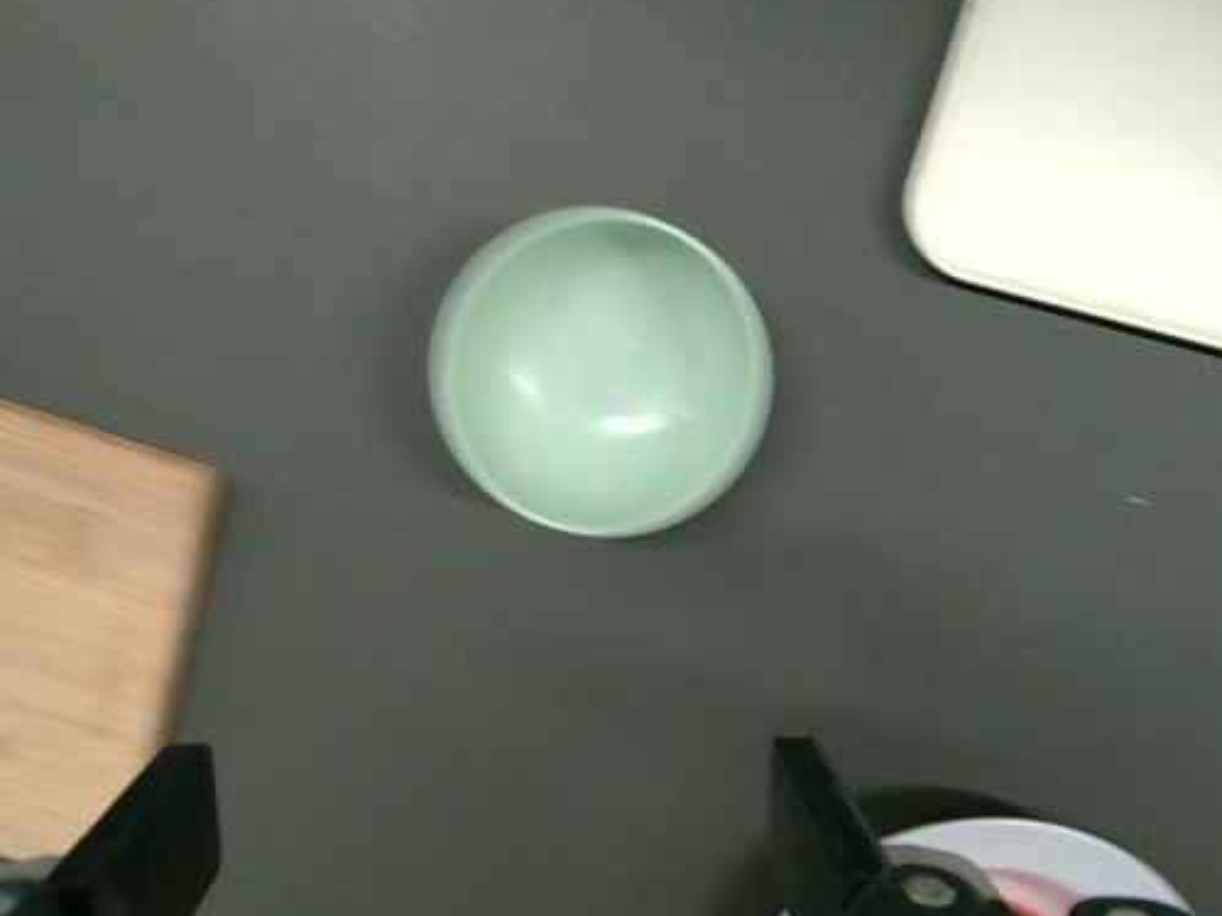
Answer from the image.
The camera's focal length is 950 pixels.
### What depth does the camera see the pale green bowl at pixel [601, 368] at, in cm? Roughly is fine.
44cm.

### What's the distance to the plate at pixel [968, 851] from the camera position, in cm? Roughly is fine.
45cm.

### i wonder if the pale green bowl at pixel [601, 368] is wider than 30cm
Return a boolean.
False

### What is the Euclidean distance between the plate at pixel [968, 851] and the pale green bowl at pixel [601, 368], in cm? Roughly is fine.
29cm.

